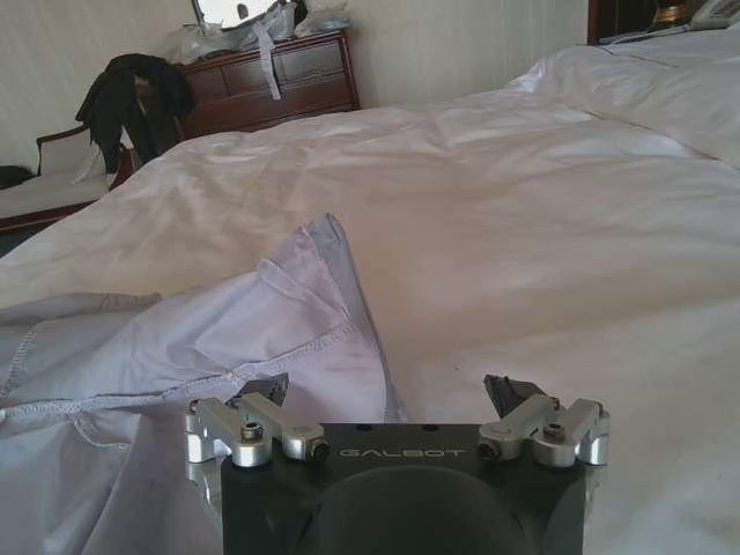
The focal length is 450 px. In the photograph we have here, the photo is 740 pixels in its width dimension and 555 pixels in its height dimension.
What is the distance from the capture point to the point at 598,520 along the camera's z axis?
0.196 metres

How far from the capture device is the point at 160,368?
0.285 m

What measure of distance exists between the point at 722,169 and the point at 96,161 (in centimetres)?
308.0

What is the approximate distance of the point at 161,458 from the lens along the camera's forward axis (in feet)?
0.855

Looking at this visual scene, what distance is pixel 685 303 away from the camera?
0.980ft

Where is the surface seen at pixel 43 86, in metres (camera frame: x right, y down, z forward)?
(-2.274, -1.377, 3.172)

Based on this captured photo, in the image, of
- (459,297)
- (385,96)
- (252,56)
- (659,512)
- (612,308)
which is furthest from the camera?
(385,96)

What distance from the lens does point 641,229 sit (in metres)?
0.401

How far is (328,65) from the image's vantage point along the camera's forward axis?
2675 mm

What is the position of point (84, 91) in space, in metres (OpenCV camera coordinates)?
(-1.994, -1.346, 3.194)

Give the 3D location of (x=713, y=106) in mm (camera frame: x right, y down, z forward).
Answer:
(435, -217, 559)

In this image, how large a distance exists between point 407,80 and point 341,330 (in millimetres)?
3266

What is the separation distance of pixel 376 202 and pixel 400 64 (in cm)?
290.1

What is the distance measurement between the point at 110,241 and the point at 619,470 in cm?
69.9

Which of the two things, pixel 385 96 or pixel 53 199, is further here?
pixel 385 96

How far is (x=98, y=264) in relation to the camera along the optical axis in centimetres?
58.5

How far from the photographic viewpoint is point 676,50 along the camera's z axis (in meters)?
0.931

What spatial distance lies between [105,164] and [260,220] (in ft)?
8.346

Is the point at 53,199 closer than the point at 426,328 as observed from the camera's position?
No

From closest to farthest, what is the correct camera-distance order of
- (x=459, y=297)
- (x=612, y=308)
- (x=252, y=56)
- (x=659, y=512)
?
1. (x=659, y=512)
2. (x=612, y=308)
3. (x=459, y=297)
4. (x=252, y=56)

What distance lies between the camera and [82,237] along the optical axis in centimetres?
72.6

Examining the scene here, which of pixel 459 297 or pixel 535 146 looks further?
pixel 535 146

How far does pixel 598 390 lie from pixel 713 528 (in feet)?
0.276
